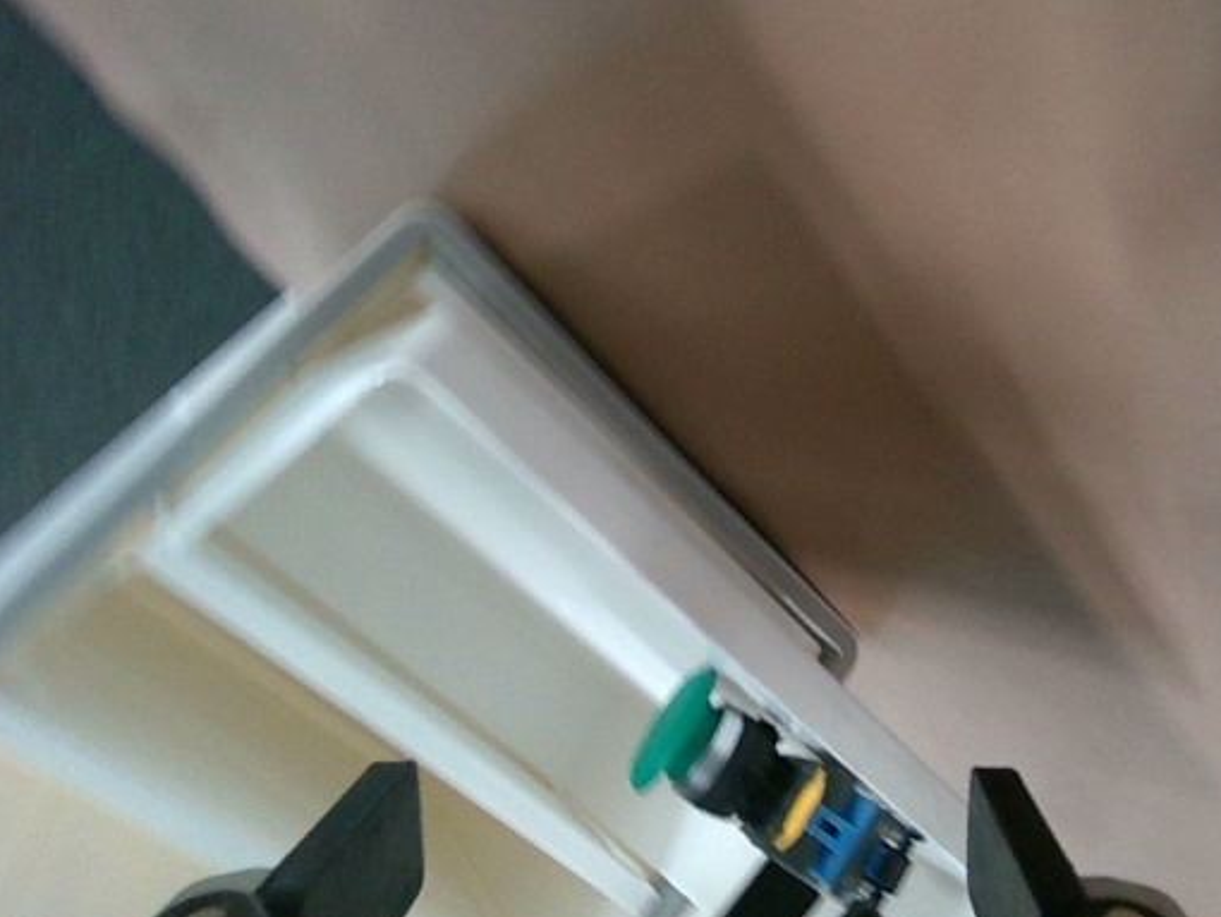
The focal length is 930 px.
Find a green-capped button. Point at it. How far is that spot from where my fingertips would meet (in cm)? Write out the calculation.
Where the fingertips would meet: at (693, 816), depth ≈ 16.4 cm
Green-capped button: at (678, 741), depth ≈ 25.2 cm
Ahead = object depth - fingertip depth = 25.2 - 16.4 = 8.8 cm
Right of the fingertips ≈ -1.0 cm
Down from the fingertips ≈ 1.3 cm
Total distance = sqrt(ahead^2 + right^2 + down^2) = sqrt(8.8^2 + (-1.0)^2 + 1.3^2) = 9.0 cm
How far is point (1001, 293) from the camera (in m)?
0.187
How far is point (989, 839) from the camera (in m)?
0.136
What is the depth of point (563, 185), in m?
0.277
